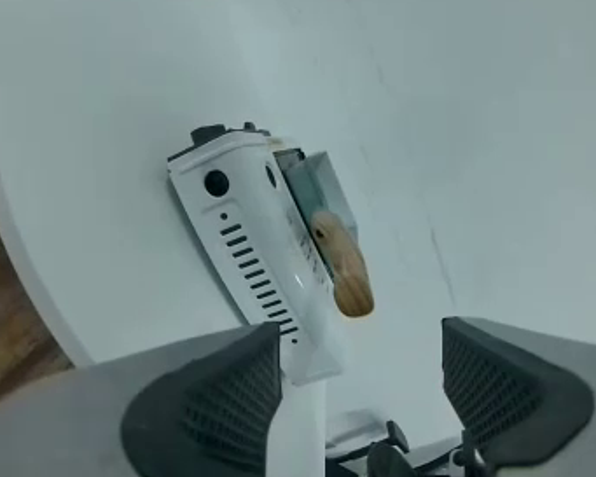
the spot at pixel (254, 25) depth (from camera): 21.9 inches
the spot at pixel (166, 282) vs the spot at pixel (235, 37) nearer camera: The spot at pixel (166, 282)
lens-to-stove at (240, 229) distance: 9.4 inches
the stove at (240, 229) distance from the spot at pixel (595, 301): 54.0 inches
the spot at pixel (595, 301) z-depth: 26.7 inches
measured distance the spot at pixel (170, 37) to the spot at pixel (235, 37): 14.2 inches
